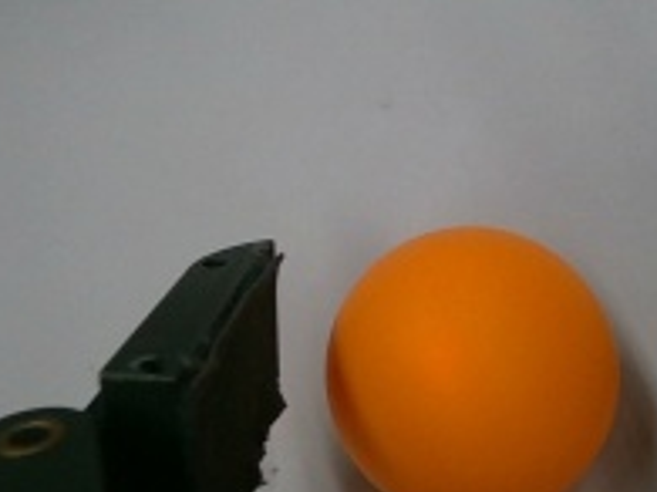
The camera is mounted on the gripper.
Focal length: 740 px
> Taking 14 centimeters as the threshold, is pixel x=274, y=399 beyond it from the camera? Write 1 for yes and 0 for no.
0
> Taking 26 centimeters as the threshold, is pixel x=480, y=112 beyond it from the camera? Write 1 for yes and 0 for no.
0
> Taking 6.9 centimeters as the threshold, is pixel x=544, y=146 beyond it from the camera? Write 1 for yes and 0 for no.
1
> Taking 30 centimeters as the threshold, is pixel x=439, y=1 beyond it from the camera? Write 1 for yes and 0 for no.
0
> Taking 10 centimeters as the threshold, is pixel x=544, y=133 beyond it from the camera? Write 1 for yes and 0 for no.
1
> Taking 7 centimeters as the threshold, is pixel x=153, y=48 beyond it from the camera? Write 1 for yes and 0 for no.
1
